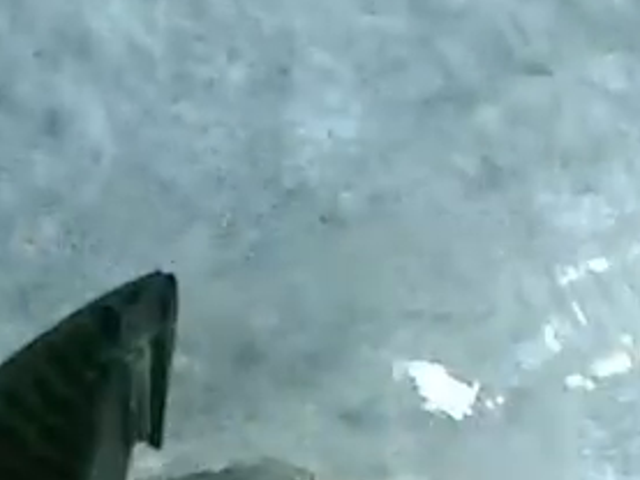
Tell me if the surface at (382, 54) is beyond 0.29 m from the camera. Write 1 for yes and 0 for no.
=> 0
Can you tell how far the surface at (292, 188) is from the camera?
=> 0.134 m
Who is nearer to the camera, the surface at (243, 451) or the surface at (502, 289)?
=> The surface at (502, 289)
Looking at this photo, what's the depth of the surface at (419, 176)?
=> 0.133 m
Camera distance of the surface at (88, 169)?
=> 0.131 m
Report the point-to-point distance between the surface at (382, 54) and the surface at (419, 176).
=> 0.019 m
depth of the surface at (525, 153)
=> 0.131 m
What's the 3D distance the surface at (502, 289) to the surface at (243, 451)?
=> 0.051 m
